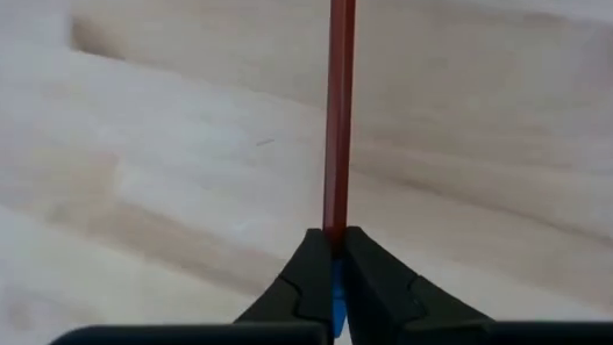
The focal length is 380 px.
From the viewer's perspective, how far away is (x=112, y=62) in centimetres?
18.8

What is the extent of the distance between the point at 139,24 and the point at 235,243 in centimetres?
11.7

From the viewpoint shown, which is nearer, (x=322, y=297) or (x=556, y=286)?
(x=322, y=297)

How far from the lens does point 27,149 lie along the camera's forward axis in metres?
0.213

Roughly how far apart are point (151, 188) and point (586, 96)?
19.4 centimetres

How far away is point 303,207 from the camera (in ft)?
0.568

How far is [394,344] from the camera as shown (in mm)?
61

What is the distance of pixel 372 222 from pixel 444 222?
30 millimetres

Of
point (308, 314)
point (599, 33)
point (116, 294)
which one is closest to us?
point (308, 314)

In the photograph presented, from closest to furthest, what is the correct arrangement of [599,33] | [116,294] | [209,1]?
[599,33] < [209,1] < [116,294]

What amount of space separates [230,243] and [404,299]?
0.435 ft

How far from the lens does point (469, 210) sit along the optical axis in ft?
0.505

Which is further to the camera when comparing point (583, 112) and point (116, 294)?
point (116, 294)

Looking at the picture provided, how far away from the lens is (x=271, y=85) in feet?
0.550

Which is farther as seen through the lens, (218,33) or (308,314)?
(218,33)

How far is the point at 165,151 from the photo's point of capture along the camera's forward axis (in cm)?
18.8

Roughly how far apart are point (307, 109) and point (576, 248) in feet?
0.392

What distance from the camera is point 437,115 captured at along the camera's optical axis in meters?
0.151

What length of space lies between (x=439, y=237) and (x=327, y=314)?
11.0 centimetres

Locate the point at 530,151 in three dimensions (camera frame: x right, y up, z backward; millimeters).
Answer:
(85, 8, -145)

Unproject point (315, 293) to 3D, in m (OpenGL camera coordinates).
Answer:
(0.002, -0.022, -0.068)

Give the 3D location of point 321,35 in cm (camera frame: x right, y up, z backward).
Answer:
(0.6, 5.7, -15.8)

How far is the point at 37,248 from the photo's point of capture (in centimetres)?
22.4
